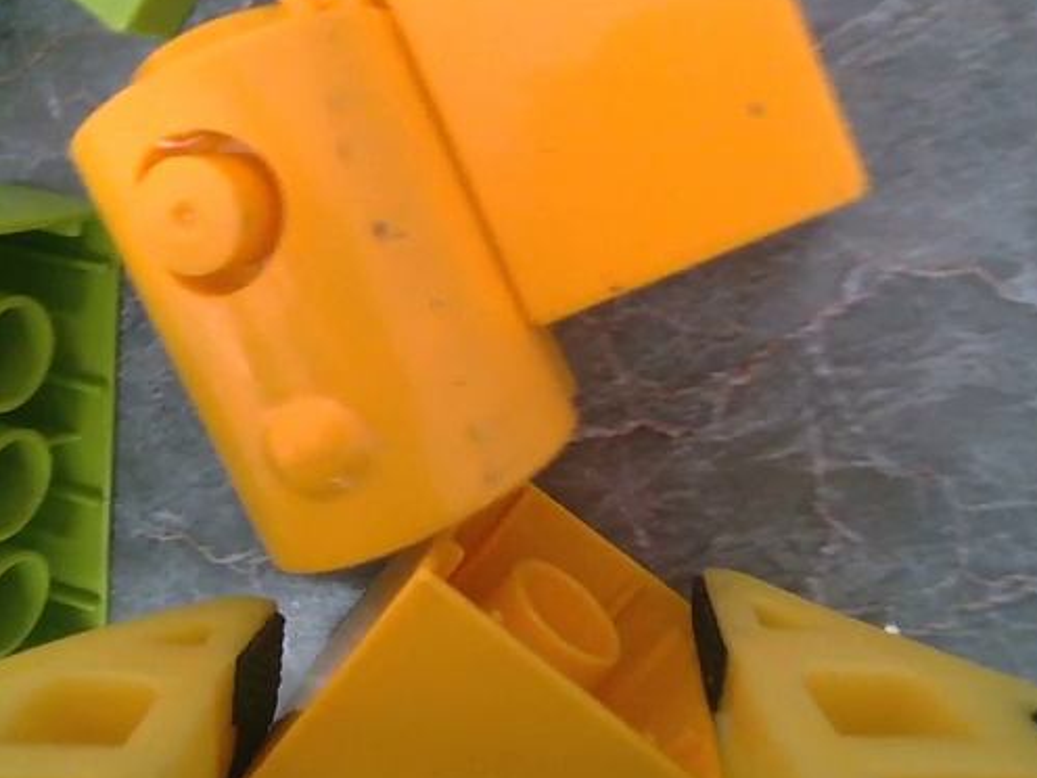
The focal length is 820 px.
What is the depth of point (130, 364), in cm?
10.6
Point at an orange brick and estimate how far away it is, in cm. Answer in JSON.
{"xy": [527, 622], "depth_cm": 7.8}
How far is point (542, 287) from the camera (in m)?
0.074
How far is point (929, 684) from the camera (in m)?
0.068
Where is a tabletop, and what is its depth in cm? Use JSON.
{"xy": [969, 344], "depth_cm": 8.2}
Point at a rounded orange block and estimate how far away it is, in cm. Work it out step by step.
Position in the image: (320, 383)
Edge pixels: (201, 26), (451, 525)
Size in pixels = √((451 - 201)² + (525 - 26)²) = 558 px
True size ≈ 4.7 cm
Distance from the camera = focal length · true size / size in pixels = 820 · 4.7 / 558 = 6.9 cm
